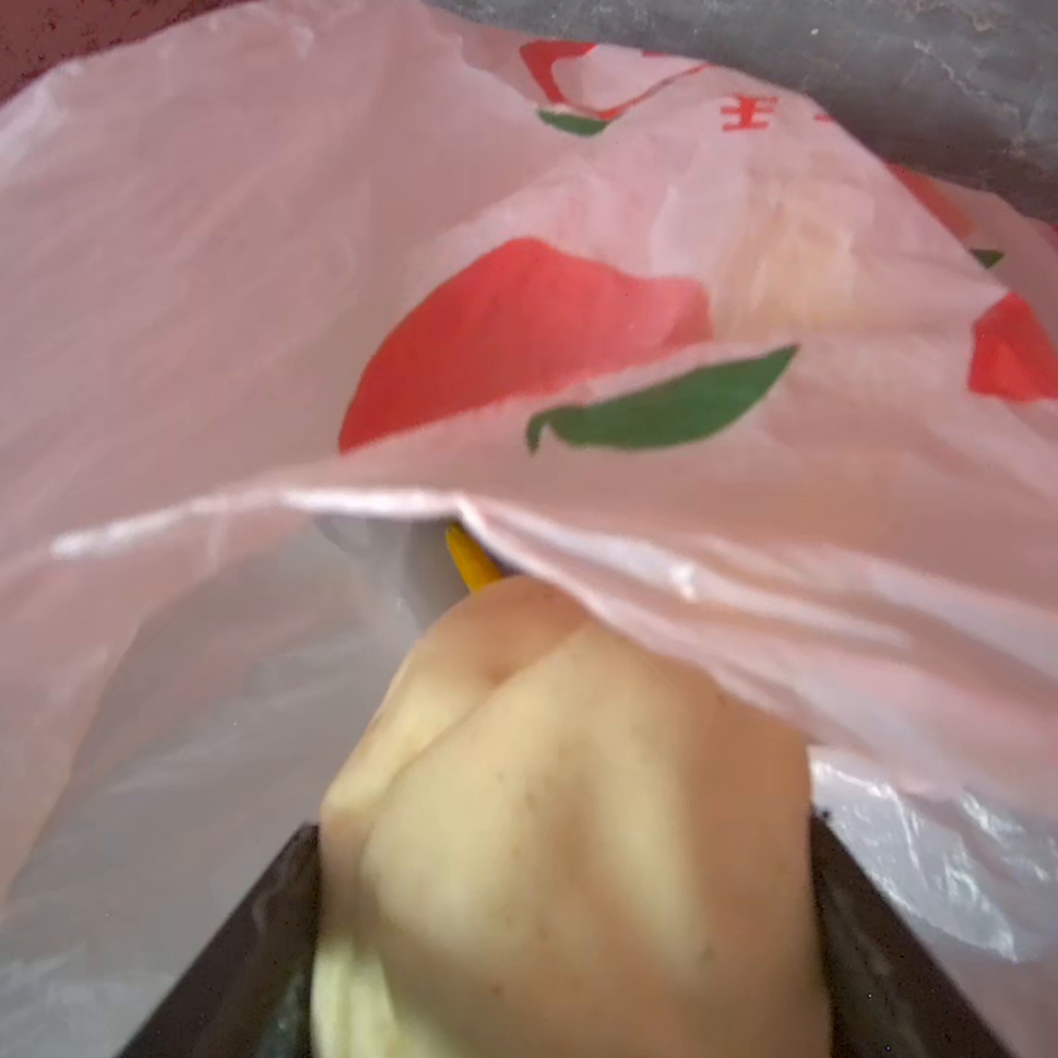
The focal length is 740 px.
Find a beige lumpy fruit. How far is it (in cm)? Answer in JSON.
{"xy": [569, 938], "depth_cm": 7.2}
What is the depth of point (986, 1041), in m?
0.061
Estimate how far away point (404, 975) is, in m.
0.073
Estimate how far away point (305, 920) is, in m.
0.083
